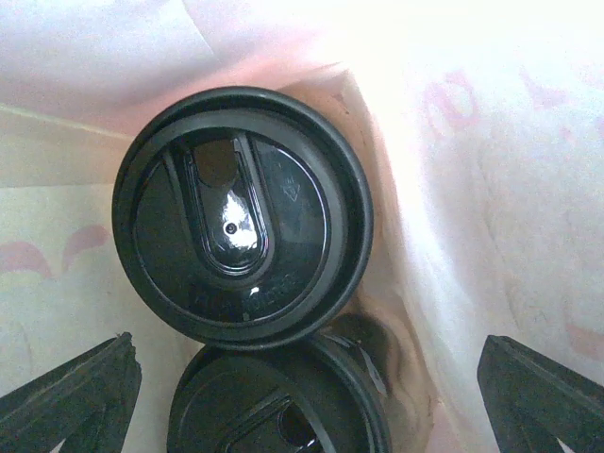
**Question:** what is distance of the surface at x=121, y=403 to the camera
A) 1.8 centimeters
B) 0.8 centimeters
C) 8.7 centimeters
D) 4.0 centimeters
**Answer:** C

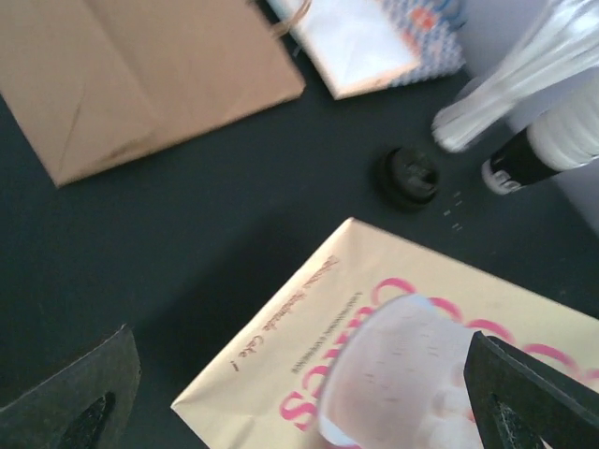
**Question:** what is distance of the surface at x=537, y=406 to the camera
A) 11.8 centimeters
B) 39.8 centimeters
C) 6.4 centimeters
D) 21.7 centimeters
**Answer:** C

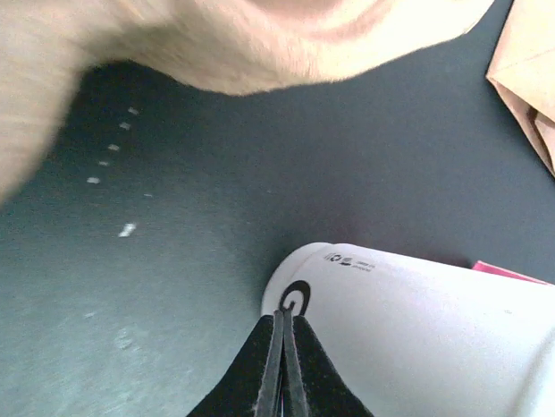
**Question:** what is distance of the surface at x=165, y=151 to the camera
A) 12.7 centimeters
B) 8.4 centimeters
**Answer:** A

